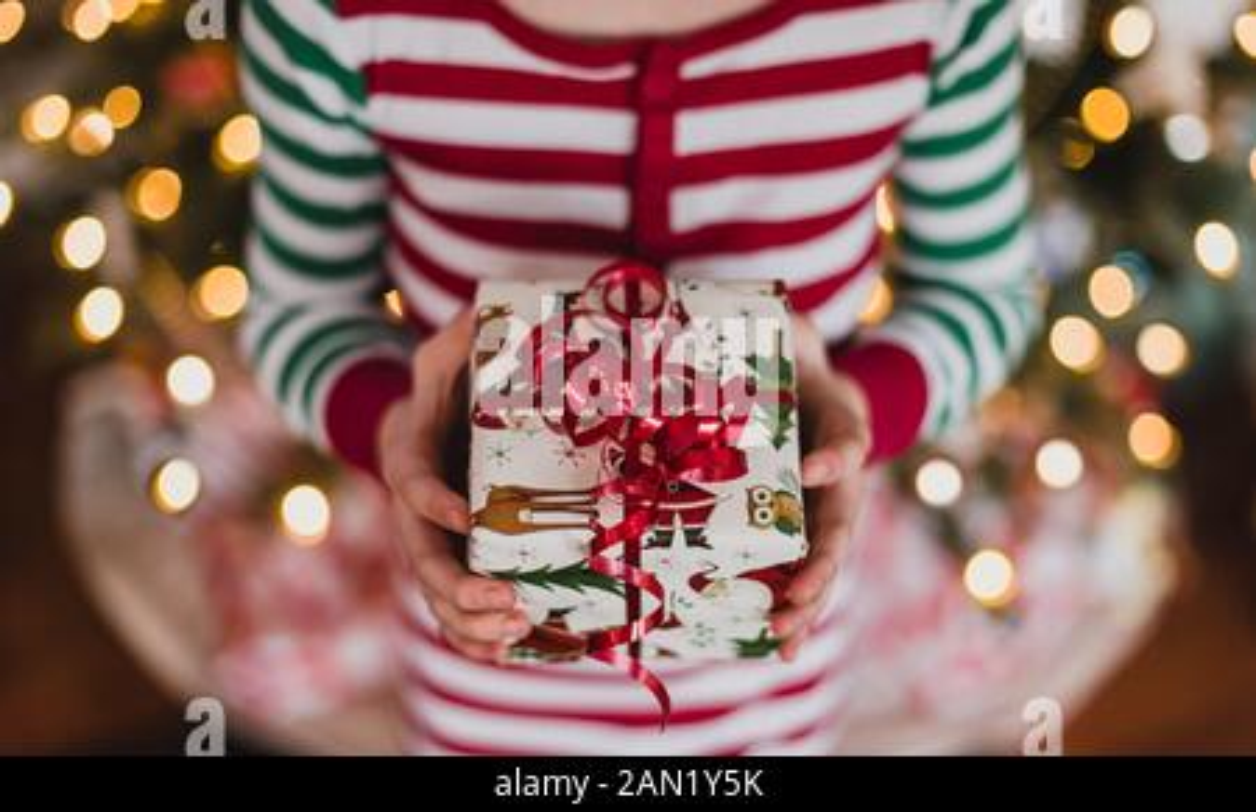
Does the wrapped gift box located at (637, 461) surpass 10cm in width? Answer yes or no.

Yes

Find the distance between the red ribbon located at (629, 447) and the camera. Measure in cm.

81.1cm

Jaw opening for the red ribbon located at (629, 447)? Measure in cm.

10.0cm

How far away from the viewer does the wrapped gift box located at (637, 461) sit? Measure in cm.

80.8cm

